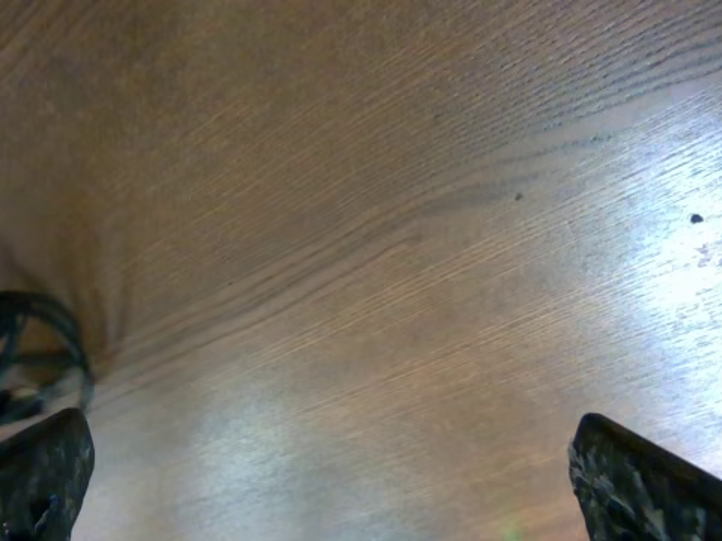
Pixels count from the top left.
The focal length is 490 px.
Pixel 244,95 to pixel 227,188, how far in cm? Answer: about 5 centimetres
how far away is pixel 507,196 from pixel 339,406
Give it in cm. Answer: about 16 centimetres
Pixel 507,196 is less than 53 centimetres from camera, true? True or false? Answer: true
Depth reading at pixel 555,511 in cm? Answer: about 35 centimetres
Is pixel 244,95 more than 43 centimetres from where the picture was taken? True or false? Answer: false
Is pixel 339,406 more in the foreground than pixel 185,233? True or false? Answer: false
i need the depth for pixel 227,188
Give it in cm. Answer: about 24 centimetres
